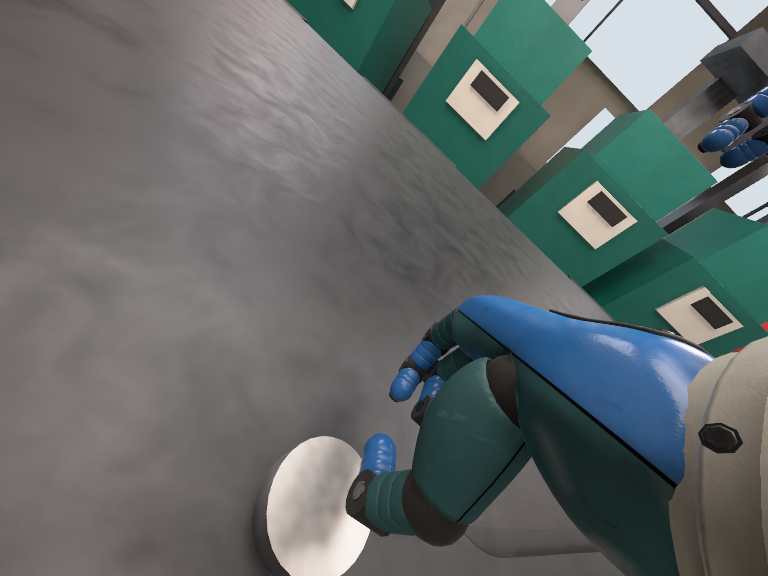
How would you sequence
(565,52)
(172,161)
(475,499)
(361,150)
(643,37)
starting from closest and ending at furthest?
(475,499) → (172,161) → (361,150) → (565,52) → (643,37)

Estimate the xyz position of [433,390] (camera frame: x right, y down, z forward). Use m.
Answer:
(0.027, 0.056, 0.149)

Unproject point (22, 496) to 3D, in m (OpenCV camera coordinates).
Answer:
(-0.117, 0.068, 0.090)

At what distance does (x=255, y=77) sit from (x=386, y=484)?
54.4cm

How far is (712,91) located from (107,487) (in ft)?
14.49

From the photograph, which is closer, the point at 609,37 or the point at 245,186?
the point at 245,186

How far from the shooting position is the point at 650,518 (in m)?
0.04

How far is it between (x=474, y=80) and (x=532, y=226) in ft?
5.07

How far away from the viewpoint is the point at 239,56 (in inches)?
17.08

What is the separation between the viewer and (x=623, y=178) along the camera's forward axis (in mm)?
2638

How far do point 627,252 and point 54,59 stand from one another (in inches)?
148.75

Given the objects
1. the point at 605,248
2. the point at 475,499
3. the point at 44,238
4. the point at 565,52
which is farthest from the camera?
the point at 605,248

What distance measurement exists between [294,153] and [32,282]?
11.16 inches

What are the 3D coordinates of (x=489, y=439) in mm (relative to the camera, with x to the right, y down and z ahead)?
(28, 40, 73)

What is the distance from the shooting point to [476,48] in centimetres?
252.5

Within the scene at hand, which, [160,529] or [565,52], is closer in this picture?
[160,529]

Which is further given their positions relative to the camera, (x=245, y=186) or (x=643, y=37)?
(x=643, y=37)

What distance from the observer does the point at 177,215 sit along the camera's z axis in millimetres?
189

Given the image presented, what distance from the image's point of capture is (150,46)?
0.30 meters

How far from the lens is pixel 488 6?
3438mm

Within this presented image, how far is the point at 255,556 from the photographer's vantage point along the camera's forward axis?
0.11m

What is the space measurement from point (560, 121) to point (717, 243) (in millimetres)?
2262

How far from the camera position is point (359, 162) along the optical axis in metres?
0.47
